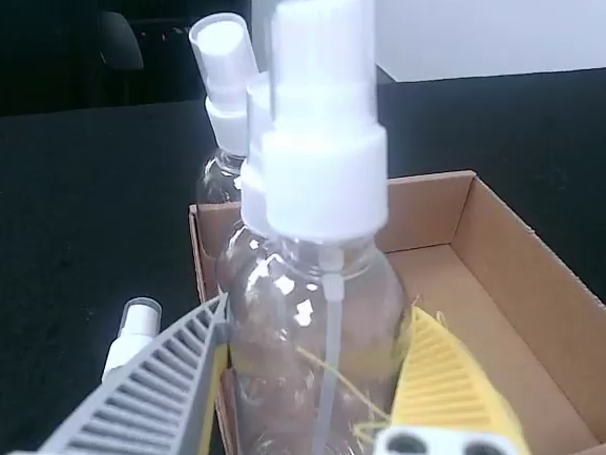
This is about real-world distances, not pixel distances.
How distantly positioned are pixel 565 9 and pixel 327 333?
81.2cm

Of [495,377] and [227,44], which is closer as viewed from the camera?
[227,44]

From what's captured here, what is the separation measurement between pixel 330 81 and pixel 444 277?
0.219 metres

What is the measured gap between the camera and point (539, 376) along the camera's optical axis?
226 millimetres

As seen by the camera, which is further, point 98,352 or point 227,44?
point 98,352

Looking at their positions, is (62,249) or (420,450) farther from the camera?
(62,249)

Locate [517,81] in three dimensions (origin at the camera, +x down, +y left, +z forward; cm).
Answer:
(-15.4, -22.5, 51.0)

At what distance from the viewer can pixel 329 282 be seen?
0.309 ft

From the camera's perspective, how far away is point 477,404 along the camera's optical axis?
9.1 centimetres

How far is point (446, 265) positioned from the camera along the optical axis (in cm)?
28.2

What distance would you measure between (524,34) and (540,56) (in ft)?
0.163

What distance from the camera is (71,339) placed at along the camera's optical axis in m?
0.225

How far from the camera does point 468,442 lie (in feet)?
0.249

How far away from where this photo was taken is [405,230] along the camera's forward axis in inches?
11.13

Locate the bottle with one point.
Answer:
[307, 266]

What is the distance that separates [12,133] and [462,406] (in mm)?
389

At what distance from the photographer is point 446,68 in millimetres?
1030

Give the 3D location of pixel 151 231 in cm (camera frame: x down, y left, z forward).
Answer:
(0.3, 9.2, 28.8)
